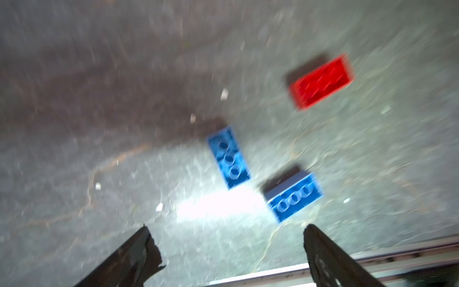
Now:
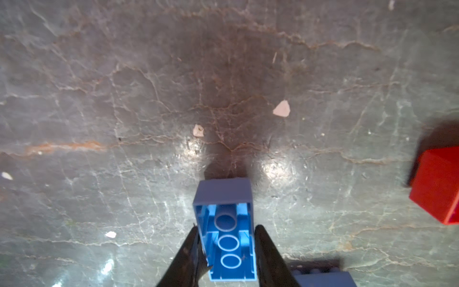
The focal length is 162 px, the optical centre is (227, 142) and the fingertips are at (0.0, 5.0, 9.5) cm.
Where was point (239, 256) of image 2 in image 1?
[237, 167]
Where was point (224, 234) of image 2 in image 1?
[225, 154]
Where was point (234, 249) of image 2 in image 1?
[233, 163]
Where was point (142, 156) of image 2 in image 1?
[170, 142]
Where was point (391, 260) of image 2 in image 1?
[324, 153]
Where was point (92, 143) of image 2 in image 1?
[144, 144]
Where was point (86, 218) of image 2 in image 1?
[143, 200]
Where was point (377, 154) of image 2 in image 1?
[273, 97]
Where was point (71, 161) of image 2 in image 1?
[134, 160]
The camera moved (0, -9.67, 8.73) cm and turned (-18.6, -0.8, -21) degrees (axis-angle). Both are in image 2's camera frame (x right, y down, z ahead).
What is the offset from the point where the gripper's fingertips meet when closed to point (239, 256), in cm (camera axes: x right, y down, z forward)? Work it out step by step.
Match in image 1: (237, 167)
Lens distortion: small
Corrected for the turn = (237, 167) rotated by (18.6, 0.8, 21) degrees = (239, 117)
Disparity in y = 117 - 256 = -139 px
Pixels from centre = 117 - 142 = -25 px
Depth = (focal length * move down - pixels from centre * move ahead) / disparity = (162 * (-9.67) - (-25) * 8.73) / (-139) = (-1566.54 - (-218.25)) / (-139) = -1348.29 / (-139) = 9.7 cm
Right of the camera ≈ 0.7 cm
Down from the camera ≈ 6.4 cm
Offset = (right, down, depth) - fingertips = (0.7, 6.4, 9.7) - (0.0, 5.0, 9.5) = (0.7, 1.4, 0.2) cm
Between the fingers? maybe
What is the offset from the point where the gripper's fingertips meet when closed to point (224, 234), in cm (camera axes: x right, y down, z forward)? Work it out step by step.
Match in image 1: (225, 154)
Lens distortion: small
Corrected for the turn = (225, 154) rotated by (18.6, 0.8, 21) degrees = (233, 101)
Disparity in y = 101 - 234 = -133 px
Pixels from centre = 101 - 142 = -41 px
Depth = (focal length * move down - pixels from centre * move ahead) / disparity = (162 * (-9.67) - (-41) * 8.73) / (-133) = (-1566.54 - (-357.93)) / (-133) = -1208.61 / (-133) = 9.1 cm
Right of the camera ≈ -0.2 cm
Down from the camera ≈ 4.9 cm
Offset = (right, down, depth) - fingertips = (-0.2, 4.9, 9.1) - (0.0, 5.0, 9.5) = (-0.2, -0.1, -0.4) cm
Between the fingers? yes
